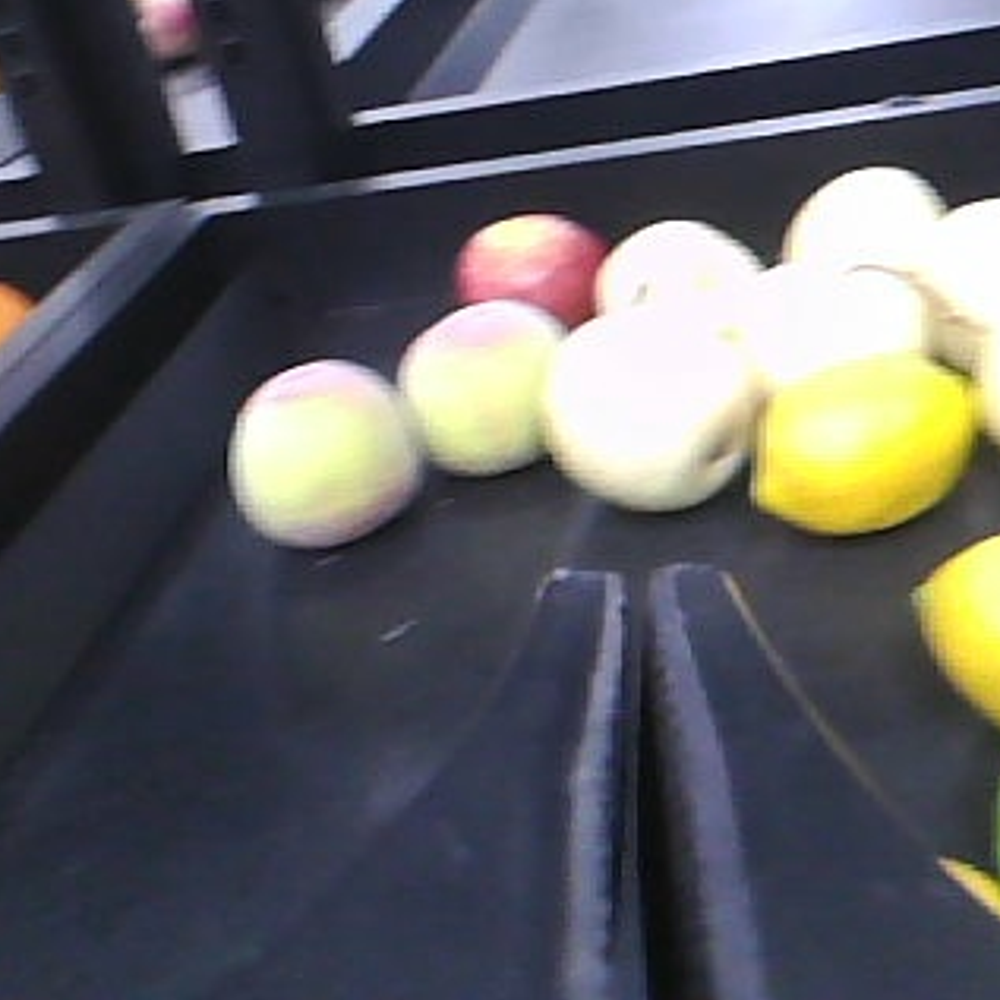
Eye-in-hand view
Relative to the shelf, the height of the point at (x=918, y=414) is two inches.
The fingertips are eleven inches off the shelf.
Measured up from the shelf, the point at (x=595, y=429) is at two inches.
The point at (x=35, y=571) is one inch above the shelf.
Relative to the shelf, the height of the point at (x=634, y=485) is one inch.
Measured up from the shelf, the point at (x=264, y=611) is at zero inches.
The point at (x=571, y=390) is two inches above the shelf.
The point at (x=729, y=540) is zero inches above the shelf.
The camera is fourteen inches above the shelf.
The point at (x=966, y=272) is two inches above the shelf.
